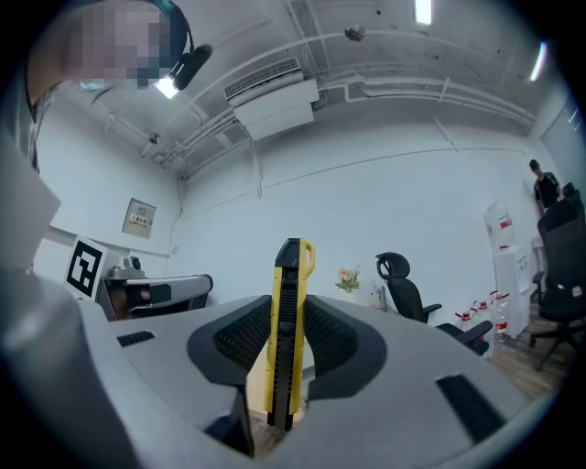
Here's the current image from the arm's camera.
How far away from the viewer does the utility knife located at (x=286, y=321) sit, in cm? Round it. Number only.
10
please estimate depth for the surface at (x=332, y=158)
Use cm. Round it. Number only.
145
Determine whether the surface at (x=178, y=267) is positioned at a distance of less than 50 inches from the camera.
No.
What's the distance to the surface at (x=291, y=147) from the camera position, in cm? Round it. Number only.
170
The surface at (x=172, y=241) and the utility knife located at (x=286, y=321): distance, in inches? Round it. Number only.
109
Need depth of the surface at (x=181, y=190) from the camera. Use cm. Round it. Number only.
223
